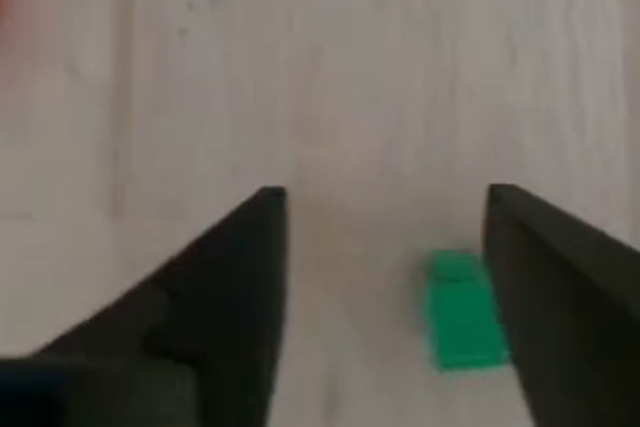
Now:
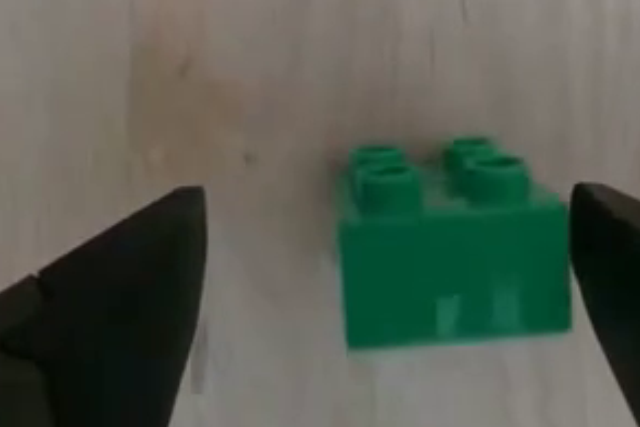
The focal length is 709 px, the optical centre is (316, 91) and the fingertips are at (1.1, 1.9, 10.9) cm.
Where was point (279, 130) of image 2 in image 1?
[385, 242]
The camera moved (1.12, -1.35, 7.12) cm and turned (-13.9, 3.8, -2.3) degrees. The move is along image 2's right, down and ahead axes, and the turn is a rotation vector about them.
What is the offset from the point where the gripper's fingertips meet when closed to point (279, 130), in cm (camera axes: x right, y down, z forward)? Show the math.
In image 1: (385, 242)
Lens distortion: small
With the camera's turn undone = (385, 242) rotated by (13.9, -3.8, 2.3) degrees = (334, 69)
Disparity in y = 69 - 130 = -61 px
Pixels from centre = 69 - 91 = -22 px
Depth = (focal length * move down - pixels from centre * move ahead) / disparity = (709 * (-1.35) - (-22) * 7.12) / (-61) = (-957.15 - (-156.64)) / (-61) = -800.51 / (-61) = 13.1 cm
Right of the camera = (x - centre x) * depth / focal length = (279 - 316) * 13.1 / 709 = -0.7 cm
Down from the camera = (y - centre y) * depth / focal length = (130 - 91) * 13.1 / 709 = 0.7 cm
Offset = (right, down, depth) - fingertips = (-0.7, 0.7, 13.1) - (1.1, 1.9, 10.9) = (-1.8, -1.2, 2.2) cm
Between the fingers? no
